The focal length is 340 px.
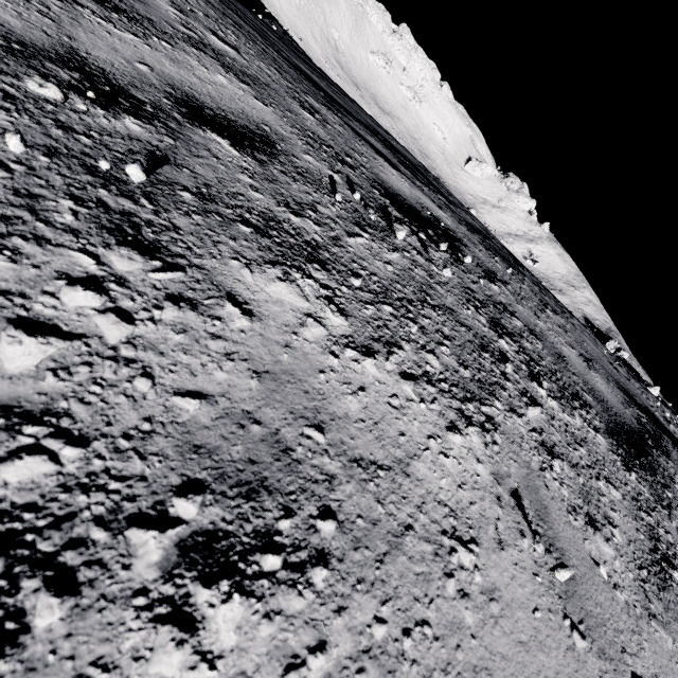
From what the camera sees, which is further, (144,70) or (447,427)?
(144,70)

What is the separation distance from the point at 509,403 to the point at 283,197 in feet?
4.05

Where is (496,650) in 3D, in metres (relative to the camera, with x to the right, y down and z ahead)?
(0.33, 0.65, 0.70)

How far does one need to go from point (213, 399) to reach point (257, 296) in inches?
13.1

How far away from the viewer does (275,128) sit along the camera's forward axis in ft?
5.41

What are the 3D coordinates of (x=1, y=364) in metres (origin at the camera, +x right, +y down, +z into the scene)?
(-0.51, 0.04, 0.51)

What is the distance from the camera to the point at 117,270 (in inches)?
27.9

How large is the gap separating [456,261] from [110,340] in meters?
2.15

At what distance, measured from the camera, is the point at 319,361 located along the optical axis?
2.93 feet

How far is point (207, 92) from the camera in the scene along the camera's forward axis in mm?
1426

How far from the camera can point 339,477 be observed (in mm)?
728

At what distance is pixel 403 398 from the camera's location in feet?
3.28

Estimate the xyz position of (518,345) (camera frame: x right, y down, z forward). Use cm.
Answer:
(108, 4, 203)

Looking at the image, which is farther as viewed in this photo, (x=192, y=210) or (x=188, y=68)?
(x=188, y=68)

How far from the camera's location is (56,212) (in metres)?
0.71

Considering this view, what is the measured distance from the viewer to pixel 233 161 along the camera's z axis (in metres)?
1.23

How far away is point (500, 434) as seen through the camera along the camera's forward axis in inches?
47.6

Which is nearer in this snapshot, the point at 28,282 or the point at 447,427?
the point at 28,282

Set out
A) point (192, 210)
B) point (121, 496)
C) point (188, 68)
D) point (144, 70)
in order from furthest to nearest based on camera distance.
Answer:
1. point (188, 68)
2. point (144, 70)
3. point (192, 210)
4. point (121, 496)

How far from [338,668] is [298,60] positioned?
5.52 m

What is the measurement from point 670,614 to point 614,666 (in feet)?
1.92

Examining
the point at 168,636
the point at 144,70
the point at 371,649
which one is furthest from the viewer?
the point at 144,70

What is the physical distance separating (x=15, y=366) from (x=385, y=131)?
6.80 m
